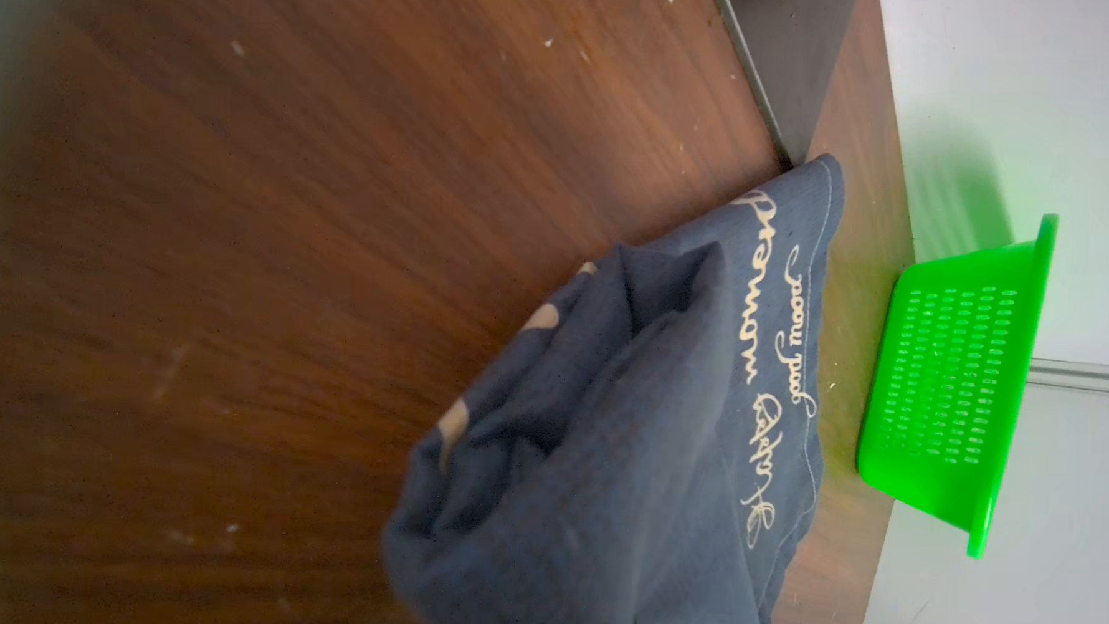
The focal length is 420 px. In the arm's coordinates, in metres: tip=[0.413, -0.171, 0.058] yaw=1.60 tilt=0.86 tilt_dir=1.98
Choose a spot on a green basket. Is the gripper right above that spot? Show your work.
Green basket: pixel (962, 324)
Spot straight below the gripper: (502, 540)
Offset right in the image ≈ 0.397 m
Offset up in the image ≈ 0.033 m
Image right, in the arm's axes = (cos(yaw), sin(yaw)) = (cos(1.60), sin(1.60)) = (-0.029, 1.000)
Image up, in the arm's axes = (-sin(yaw), cos(yaw)) = (-1.000, -0.029)
Move = offset right × image right + offset up × image up = 0.397 × (-0.029, 1.000) + 0.033 × (-1.000, -0.029) = (-0.045, 0.396) m
New position = tip + move = (0.413, -0.171) + (-0.045, 0.396) = (0.368, 0.225) m
Length of the move = √((-0.045)² + 0.396²) = 0.399 m
Lined up (within 0.02 m)? 0.399 ≥ 0.02, so no
